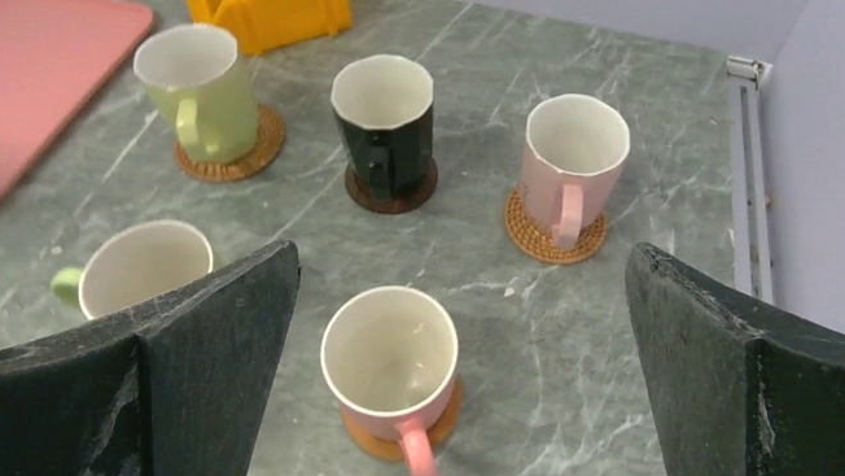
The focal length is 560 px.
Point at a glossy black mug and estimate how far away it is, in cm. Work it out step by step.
Position in the image: (382, 86)
Edges: (381, 55), (381, 200)
Apparent size = 200 − 55 = 145 px
True size ≈ 12.6 cm
Distance = focal length × true size ÷ apparent size = 560 × 12.6 ÷ 145 = 48.7 cm
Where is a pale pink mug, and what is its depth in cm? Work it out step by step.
Position in the image: (577, 131)
Edges: (534, 220), (599, 99)
Apparent size = √((599 − 534)² + (220 − 99)²) = 137 px
True size ≈ 11.4 cm
Distance = focal length × true size ÷ apparent size = 560 × 11.4 ÷ 137 = 46.6 cm
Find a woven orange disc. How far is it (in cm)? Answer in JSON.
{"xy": [253, 166], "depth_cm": 54.3}
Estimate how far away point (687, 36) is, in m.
0.696
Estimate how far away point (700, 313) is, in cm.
9.6
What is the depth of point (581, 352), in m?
0.455
